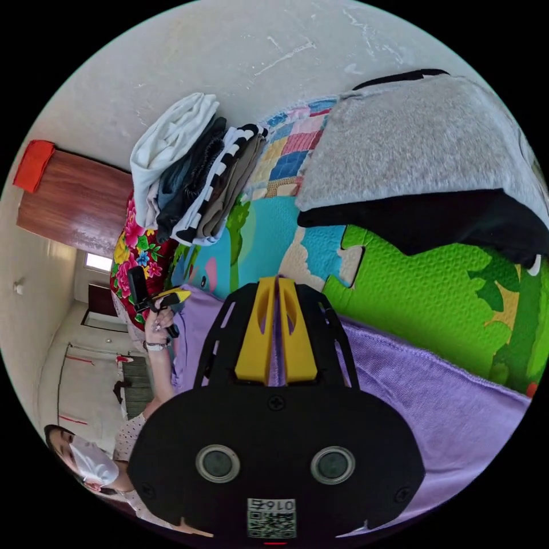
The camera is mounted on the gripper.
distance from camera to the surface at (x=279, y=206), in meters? 0.263 m
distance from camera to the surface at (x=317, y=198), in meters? 0.159 m
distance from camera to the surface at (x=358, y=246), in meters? 0.160 m
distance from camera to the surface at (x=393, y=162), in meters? 0.095 m
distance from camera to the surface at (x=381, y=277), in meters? 0.138 m
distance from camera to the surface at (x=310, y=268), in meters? 0.195 m
